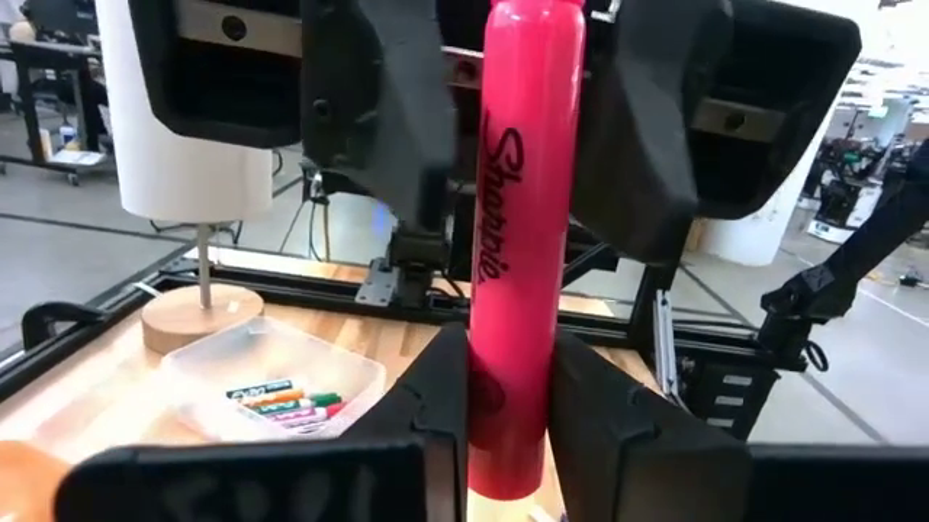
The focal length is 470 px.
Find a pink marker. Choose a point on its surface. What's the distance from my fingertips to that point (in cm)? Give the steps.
Where the fingertips would meet: at (512, 347), depth ≈ 11.0 cm
Pink marker: at (533, 42), depth ≈ 7.2 cm
Forward = object depth - fingertip depth = 7.2 - 11.0 = -3.8 cm
Right of the fingertips ≈ 0.0 cm
Down from the fingertips ≈ -5.3 cm
Straight-line distance = sqrt(forward^2 + right^2 + down^2) = sqrt((-3.8)^2 + 0.0^2 + (-5.3)^2) = 6.5 cm
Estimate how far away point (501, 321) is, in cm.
8.4
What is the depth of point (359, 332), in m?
0.655
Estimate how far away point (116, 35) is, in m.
0.423
